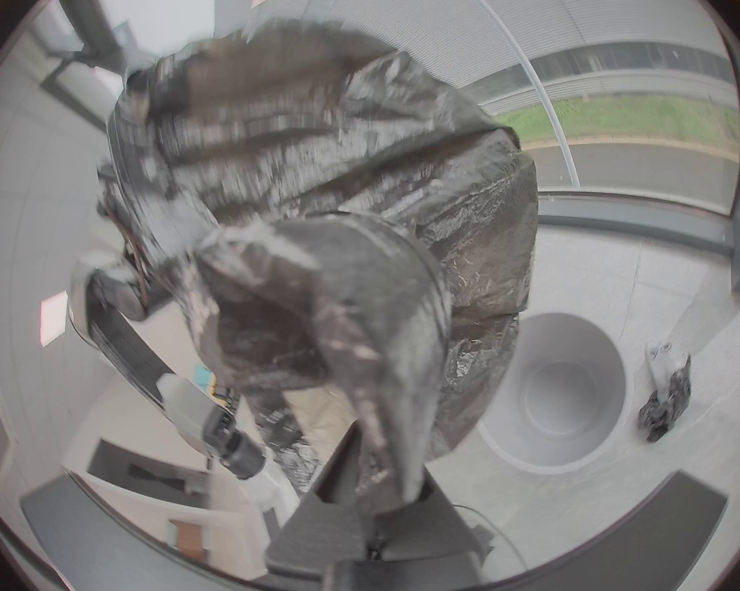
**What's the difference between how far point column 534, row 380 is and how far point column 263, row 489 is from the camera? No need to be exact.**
3 in.

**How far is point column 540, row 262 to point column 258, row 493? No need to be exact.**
33 in.

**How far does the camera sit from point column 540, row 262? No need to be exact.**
20 in.

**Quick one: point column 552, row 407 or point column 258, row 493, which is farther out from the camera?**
Point column 552, row 407.

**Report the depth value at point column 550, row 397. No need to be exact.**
14 in.

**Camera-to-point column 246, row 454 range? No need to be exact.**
13 in.

